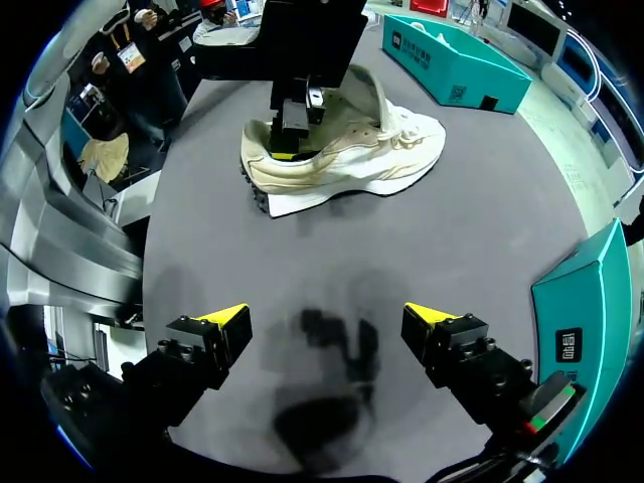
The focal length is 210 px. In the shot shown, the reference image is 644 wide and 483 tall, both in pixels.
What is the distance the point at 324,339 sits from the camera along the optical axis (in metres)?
0.218

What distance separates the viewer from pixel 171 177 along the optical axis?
0.333 metres

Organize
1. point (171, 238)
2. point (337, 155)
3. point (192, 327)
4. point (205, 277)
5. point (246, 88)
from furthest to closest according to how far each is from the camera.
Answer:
point (246, 88) → point (171, 238) → point (205, 277) → point (337, 155) → point (192, 327)

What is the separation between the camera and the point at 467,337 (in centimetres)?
6.0

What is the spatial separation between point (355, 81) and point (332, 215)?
168 mm

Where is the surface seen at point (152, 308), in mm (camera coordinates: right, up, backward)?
(-274, -122, -237)

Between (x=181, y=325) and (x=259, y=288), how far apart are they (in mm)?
186

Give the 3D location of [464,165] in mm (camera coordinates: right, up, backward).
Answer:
(234, 111, -295)

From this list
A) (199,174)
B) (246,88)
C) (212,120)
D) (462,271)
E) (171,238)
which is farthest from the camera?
(246,88)

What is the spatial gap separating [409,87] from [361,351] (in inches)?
20.89

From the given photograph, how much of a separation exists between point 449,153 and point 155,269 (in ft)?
1.738

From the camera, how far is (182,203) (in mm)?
305

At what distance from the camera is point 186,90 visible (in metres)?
1.262

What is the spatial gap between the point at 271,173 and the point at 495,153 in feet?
1.365

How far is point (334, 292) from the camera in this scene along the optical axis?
23.9 cm

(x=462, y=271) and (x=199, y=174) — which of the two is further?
(x=199, y=174)

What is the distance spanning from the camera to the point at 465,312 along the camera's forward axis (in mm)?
212

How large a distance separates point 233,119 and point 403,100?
0.360 meters

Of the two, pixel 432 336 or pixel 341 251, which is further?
pixel 341 251

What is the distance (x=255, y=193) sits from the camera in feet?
0.895

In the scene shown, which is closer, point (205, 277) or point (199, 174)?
point (205, 277)

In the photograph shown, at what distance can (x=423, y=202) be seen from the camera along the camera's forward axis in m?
0.274

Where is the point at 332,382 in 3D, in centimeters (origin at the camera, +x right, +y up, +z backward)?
(0.7, -17.2, -19.7)
